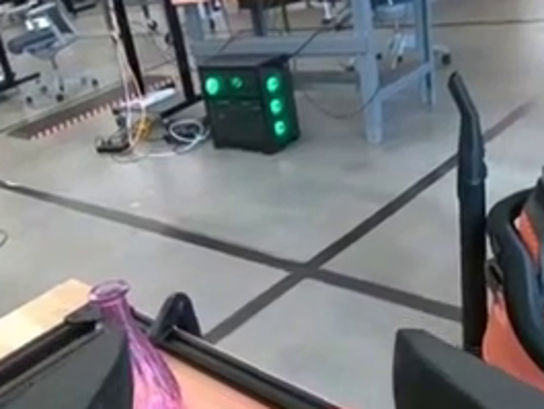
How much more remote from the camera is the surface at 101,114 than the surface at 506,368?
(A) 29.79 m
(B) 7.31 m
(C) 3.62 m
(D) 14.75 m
(C)
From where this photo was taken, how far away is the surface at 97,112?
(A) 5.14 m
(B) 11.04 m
(A)
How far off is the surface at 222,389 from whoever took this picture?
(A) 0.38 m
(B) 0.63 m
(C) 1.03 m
(B)
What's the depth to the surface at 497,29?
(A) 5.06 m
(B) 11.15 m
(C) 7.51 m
(A)
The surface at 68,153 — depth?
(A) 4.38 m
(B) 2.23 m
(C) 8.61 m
(A)
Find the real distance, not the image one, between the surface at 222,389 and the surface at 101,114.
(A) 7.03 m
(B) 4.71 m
(B)
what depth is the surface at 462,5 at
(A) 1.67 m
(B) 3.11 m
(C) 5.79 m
(C)
